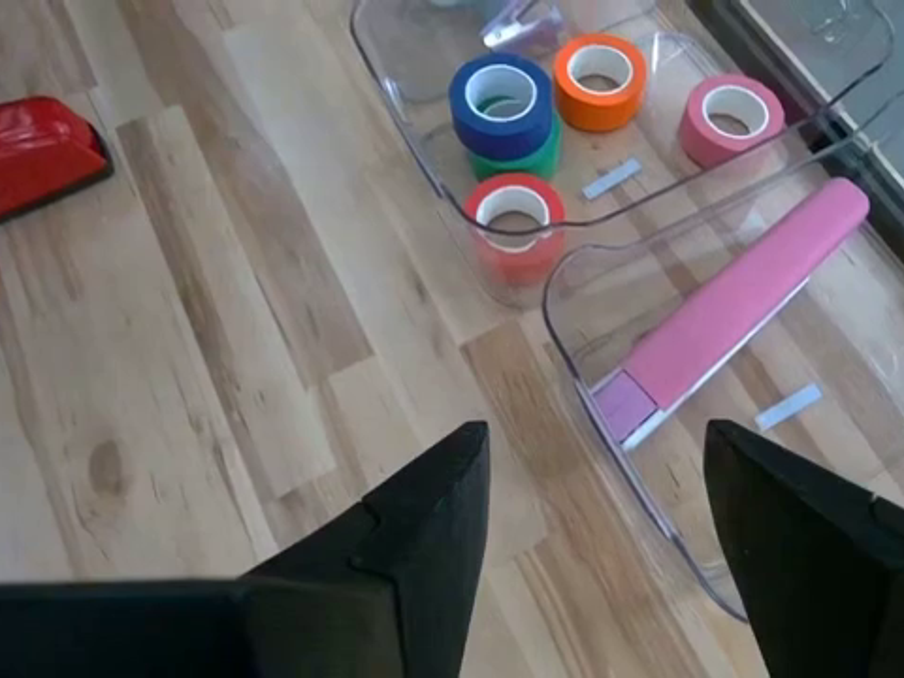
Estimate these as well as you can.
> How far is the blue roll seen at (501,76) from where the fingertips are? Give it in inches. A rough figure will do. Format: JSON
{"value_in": 12}
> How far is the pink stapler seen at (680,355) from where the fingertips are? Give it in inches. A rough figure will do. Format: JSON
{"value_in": 8}
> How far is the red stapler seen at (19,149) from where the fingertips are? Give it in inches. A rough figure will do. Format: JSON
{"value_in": 16}
